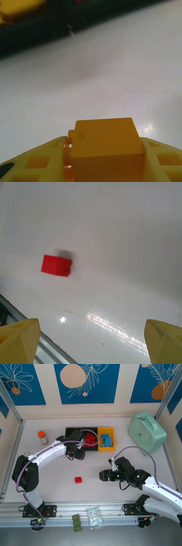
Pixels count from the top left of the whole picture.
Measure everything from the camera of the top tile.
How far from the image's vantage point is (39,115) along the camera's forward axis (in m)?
0.189

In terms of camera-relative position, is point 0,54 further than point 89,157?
Yes

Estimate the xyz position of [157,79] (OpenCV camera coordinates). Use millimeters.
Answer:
(86, -15, 187)

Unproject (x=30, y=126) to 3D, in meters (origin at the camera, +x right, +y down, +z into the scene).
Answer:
(-0.075, 0.045, 0.191)

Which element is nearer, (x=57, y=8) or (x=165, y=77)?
(x=57, y=8)

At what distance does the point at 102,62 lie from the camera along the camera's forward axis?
0.182 meters

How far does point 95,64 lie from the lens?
182mm

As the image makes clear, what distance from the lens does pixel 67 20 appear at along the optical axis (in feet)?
0.438

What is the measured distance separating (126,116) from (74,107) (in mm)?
69

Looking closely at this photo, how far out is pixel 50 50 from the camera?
178 millimetres

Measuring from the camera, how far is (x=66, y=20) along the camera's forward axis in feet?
0.438

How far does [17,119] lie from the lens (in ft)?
0.620

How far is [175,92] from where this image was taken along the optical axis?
19.0 cm

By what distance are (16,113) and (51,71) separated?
6.7 centimetres

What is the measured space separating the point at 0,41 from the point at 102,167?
135mm

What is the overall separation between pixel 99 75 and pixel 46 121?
0.088m

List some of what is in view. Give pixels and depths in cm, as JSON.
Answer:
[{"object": "yellow lego", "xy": [107, 138], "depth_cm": 8.3}]

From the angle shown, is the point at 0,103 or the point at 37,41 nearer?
the point at 37,41
